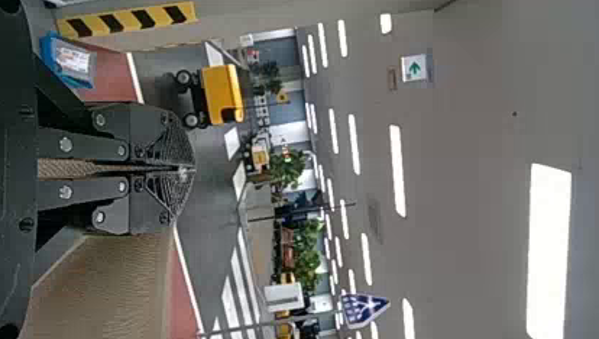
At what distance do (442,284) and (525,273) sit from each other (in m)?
1.516

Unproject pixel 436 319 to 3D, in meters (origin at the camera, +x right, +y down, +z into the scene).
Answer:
(1.713, 1.878, 3.902)

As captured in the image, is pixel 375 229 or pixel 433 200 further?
pixel 375 229

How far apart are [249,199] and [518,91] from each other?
6.908 metres

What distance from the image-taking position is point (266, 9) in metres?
1.996

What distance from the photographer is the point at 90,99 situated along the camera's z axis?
2080 millimetres

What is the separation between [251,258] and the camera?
727.5cm

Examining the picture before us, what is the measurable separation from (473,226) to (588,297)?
3.433 feet

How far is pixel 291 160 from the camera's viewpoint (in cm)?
975.5

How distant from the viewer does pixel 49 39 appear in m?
1.665

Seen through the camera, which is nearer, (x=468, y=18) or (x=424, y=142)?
(x=468, y=18)

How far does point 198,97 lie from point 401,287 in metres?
4.243

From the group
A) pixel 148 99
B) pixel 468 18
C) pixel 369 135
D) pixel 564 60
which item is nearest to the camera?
pixel 564 60

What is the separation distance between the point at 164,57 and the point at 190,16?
83.31 inches

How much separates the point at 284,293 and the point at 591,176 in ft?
23.333

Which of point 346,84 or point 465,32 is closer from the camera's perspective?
point 465,32

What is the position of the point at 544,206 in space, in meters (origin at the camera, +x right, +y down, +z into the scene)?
(1.470, 0.221, 1.859)

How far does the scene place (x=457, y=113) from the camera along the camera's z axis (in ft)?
8.662

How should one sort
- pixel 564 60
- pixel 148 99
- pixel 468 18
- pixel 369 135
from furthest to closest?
pixel 369 135, pixel 148 99, pixel 468 18, pixel 564 60

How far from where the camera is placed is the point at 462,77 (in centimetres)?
249.5

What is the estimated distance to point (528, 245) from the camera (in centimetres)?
208.9

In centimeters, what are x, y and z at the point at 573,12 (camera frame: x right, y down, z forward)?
(133.8, -76.7, 151.4)

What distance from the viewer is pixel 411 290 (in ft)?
15.233
